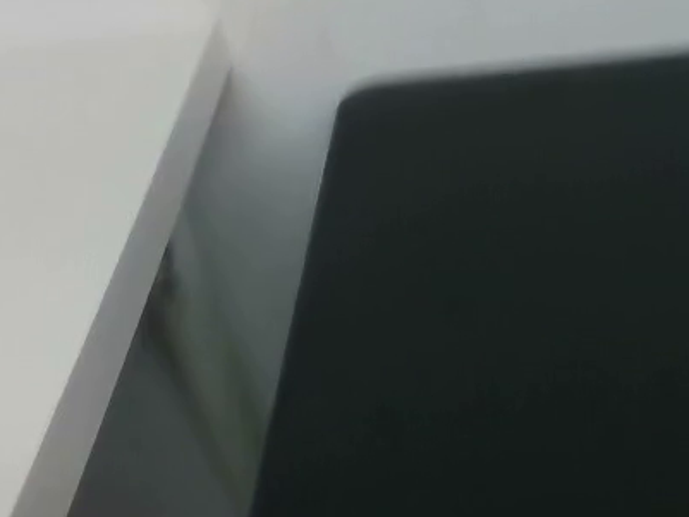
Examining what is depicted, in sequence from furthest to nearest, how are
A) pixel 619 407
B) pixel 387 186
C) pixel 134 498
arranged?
1. pixel 134 498
2. pixel 387 186
3. pixel 619 407

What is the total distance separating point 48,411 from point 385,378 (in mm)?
148

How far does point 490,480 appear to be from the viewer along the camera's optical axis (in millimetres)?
425

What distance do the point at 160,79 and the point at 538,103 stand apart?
242 mm

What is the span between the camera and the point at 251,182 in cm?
79.9

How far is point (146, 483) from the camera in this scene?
101.9 centimetres

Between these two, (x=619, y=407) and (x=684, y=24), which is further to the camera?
(x=684, y=24)

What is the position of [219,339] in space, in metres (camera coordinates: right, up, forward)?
(-0.105, -0.068, 0.885)

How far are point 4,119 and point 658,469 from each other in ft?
1.52

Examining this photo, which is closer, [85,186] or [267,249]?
[85,186]

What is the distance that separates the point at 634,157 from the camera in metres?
0.60

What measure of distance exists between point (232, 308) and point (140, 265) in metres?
0.32

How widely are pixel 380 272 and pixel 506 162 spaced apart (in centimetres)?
12.0

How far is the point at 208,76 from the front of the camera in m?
0.71

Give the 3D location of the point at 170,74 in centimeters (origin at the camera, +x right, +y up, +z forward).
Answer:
(-11.1, 11.8, 69.3)

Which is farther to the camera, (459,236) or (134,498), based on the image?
(134,498)

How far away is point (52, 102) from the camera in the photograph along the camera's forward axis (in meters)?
0.69

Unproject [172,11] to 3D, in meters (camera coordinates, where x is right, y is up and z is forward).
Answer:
(-0.114, 0.164, 0.721)

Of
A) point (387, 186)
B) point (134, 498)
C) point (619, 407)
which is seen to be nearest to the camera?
point (619, 407)

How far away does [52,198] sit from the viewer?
1.939ft

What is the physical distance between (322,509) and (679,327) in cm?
18.8

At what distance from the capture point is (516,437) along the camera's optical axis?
17.39 inches

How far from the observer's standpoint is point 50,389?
1.517 ft
